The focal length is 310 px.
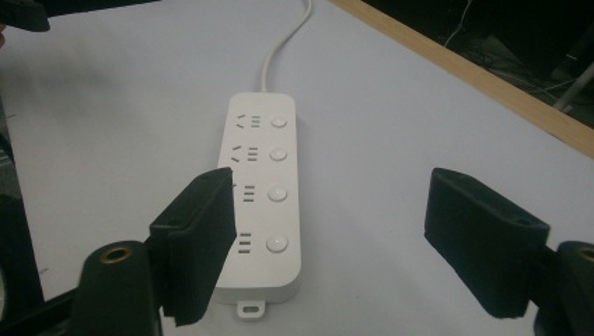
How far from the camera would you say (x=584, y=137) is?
0.378 m

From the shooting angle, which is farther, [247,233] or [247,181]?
[247,181]

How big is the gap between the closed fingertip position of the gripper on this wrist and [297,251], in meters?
0.110

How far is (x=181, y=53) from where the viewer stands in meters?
0.417

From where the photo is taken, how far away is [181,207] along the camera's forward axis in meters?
0.075

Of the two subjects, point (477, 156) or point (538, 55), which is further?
point (538, 55)

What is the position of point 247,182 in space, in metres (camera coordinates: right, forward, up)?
(-0.040, 0.245, -0.012)

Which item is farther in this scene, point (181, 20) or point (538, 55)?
point (538, 55)

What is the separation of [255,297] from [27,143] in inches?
10.75

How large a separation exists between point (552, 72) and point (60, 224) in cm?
202.1

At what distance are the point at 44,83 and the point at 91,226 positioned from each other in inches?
8.75

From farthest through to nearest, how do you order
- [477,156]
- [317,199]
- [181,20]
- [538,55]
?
1. [538,55]
2. [181,20]
3. [477,156]
4. [317,199]

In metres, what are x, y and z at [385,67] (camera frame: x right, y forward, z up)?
(0.128, 0.434, 0.143)

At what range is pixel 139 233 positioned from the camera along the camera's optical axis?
0.243 metres

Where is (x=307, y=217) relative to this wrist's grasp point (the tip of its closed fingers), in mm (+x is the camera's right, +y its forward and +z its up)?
(1, 153, -37)

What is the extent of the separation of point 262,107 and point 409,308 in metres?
0.219

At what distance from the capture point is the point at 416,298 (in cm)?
22.8

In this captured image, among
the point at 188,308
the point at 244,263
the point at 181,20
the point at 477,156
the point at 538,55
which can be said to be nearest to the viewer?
the point at 188,308

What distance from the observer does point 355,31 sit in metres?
0.502

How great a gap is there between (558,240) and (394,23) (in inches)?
17.31

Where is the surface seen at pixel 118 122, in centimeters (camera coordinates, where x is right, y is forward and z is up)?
(-18.9, 32.2, 4.8)

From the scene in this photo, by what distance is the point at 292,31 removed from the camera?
0.477 metres

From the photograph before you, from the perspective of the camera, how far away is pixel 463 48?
1.777 m

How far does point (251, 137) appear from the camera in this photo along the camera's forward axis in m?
0.279

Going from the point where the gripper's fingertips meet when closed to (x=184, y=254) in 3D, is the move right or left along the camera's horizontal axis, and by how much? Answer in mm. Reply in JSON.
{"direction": "left", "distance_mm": 33}

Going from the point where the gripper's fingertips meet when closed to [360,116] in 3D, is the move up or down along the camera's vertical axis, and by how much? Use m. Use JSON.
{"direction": "up", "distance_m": 0.067}

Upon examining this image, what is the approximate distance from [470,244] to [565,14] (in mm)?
1911
